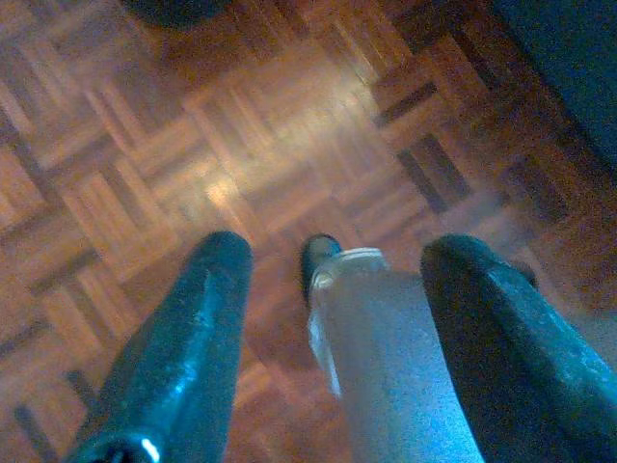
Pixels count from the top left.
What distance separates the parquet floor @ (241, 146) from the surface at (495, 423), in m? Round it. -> About 0.61 metres.
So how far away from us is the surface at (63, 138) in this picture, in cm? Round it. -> About 64 centimetres.
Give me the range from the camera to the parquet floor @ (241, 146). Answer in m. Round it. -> About 0.64 metres.
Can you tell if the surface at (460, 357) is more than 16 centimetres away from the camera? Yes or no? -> No.
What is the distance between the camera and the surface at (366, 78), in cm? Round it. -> About 65 centimetres.
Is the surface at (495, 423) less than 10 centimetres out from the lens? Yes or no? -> Yes.
